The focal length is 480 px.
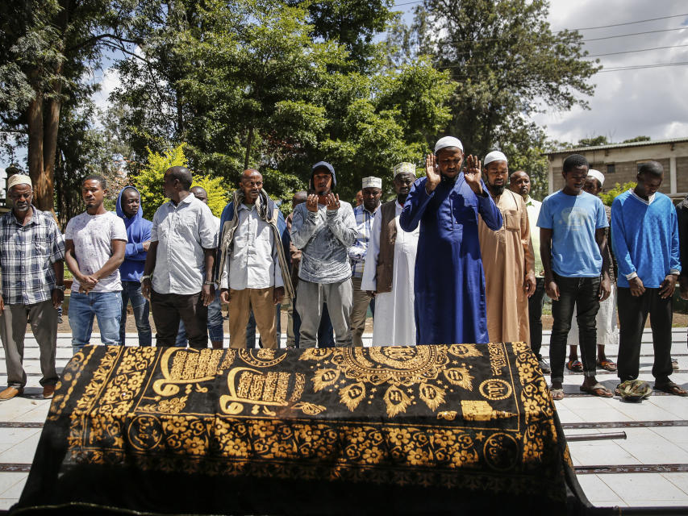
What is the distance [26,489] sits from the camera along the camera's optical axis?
1899 millimetres

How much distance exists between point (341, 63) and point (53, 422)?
586 inches

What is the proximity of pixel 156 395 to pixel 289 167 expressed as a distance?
1415cm

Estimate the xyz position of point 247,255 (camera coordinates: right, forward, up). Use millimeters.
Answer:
(-860, 4265, 18)

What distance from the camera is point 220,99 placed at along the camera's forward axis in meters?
14.4

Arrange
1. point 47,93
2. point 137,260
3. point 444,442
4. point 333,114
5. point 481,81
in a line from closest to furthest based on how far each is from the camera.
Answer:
point 444,442
point 137,260
point 47,93
point 333,114
point 481,81

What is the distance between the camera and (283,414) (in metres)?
1.91

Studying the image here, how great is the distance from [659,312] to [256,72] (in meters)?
12.6

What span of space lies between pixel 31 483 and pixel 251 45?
13.9 meters

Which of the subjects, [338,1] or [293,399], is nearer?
[293,399]

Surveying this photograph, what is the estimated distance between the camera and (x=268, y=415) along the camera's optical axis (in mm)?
1917

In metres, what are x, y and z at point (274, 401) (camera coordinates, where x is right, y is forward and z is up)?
(-0.29, 1.99, -0.59)

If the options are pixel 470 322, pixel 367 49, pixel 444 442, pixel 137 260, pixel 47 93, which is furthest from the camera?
pixel 367 49

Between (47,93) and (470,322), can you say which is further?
(47,93)

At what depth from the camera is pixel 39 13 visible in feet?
36.8

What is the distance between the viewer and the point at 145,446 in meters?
1.91

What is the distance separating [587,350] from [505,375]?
261 centimetres

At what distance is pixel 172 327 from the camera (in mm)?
4327

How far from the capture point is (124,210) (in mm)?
5251

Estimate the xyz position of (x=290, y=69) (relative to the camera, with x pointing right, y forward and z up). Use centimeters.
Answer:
(-156, 1408, 554)

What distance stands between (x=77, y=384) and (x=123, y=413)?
0.97ft

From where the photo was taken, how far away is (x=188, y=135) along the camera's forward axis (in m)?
15.2

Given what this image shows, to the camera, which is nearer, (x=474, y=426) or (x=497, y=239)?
(x=474, y=426)
